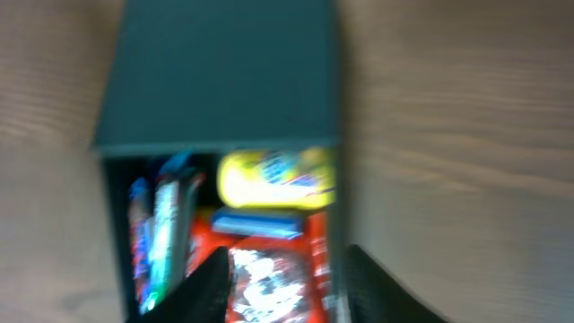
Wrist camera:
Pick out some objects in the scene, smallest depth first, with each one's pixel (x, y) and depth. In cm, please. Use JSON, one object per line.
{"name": "dark green box", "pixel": [209, 78], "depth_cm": 23.2}
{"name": "yellow container", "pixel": [305, 179], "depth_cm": 23.3}
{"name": "red packet", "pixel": [274, 283], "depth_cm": 24.7}
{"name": "blue eraser", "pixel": [246, 222], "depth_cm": 25.0}
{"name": "green marker", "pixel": [166, 209], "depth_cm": 25.6}

